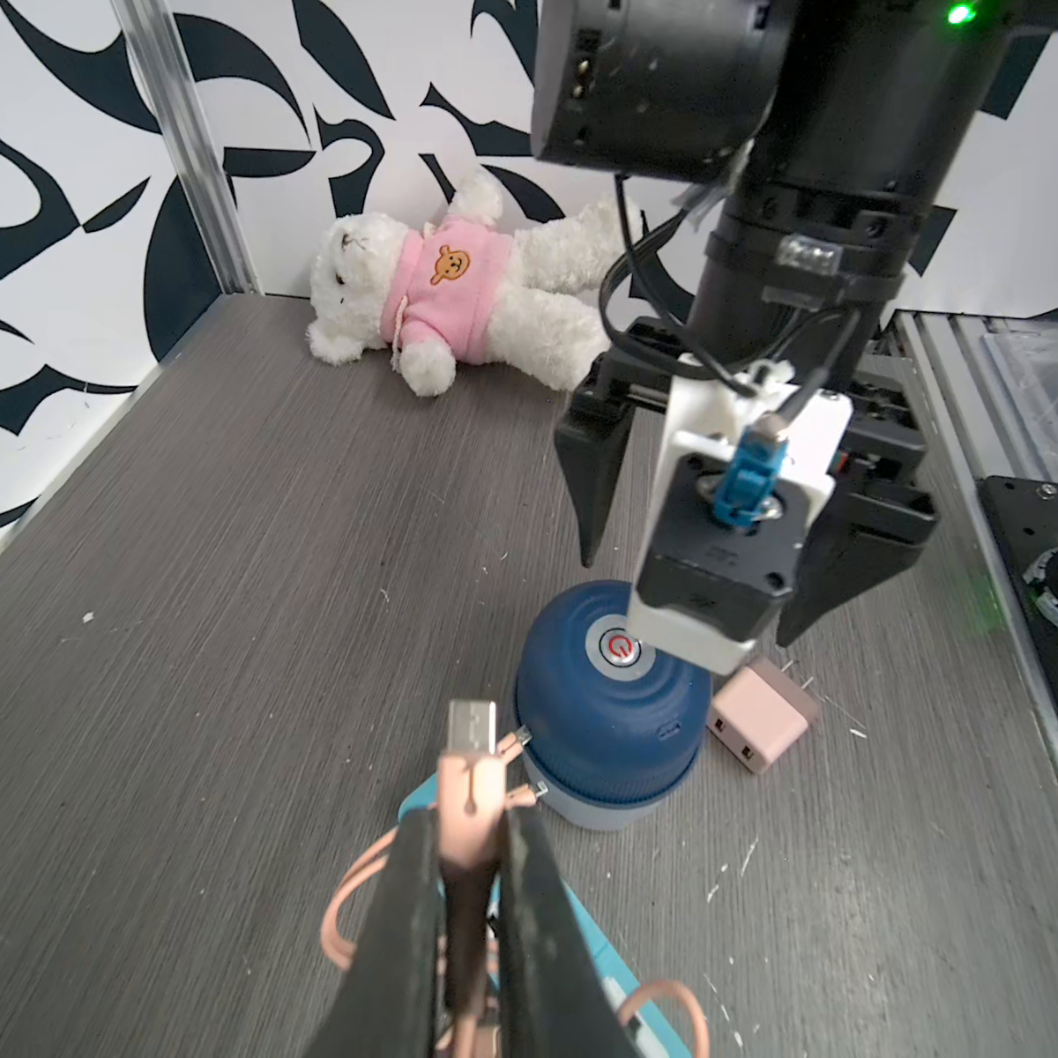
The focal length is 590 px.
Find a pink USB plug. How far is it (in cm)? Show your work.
Location: (763, 711)
Edge pixels: (727, 747), (791, 680)
Span in the image = sqrt((791 - 727)**2 + (747 - 680)**2) = 93 px
Real span ~ 5.0 cm
Depth = focal length * real span / span in the image = 590 * 5.0 / 93 = 31.7 cm
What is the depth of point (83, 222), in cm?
55.1
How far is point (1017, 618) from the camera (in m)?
0.379
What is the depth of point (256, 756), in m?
0.351
